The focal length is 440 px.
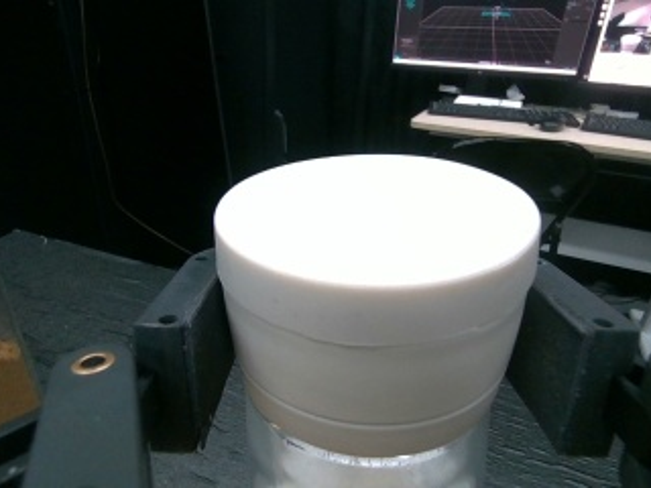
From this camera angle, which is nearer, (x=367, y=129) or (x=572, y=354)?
(x=572, y=354)

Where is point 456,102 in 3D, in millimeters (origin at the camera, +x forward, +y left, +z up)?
(1682, -500, 539)

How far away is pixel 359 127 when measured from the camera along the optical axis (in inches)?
85.95

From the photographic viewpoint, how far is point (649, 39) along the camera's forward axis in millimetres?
1451

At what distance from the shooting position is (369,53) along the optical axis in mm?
2037

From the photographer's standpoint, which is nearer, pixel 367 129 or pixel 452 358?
pixel 452 358

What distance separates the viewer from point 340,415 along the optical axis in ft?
0.223

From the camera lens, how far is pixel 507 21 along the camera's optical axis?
5.322 feet

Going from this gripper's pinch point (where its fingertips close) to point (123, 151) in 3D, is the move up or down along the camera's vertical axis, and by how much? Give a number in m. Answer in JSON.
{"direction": "up", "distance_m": 0.289}

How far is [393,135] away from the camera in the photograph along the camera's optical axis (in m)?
2.135

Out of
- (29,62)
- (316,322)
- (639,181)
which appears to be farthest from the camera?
(639,181)

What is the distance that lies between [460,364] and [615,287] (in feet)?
6.603

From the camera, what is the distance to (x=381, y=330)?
6.1 centimetres

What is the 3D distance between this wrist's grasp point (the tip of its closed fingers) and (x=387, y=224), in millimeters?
42

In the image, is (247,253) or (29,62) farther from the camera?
(29,62)

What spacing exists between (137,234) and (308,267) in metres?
1.564

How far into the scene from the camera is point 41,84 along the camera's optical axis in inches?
46.89

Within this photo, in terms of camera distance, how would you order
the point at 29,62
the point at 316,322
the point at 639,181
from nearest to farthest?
the point at 316,322
the point at 29,62
the point at 639,181

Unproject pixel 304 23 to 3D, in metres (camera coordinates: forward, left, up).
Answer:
(1.726, 0.083, 0.865)

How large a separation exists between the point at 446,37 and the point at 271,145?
79.9 cm

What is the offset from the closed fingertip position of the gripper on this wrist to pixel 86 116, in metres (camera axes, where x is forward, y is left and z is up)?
(1.186, 0.714, 0.382)

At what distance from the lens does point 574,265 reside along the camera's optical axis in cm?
173.5

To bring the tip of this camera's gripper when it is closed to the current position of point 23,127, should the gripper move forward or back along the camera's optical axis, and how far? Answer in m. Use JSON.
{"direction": "forward", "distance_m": 1.053}

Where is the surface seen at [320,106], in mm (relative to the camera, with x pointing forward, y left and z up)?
(2019, 22, 627)

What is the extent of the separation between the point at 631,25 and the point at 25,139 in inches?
74.93

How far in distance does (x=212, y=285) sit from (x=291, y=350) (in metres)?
0.022
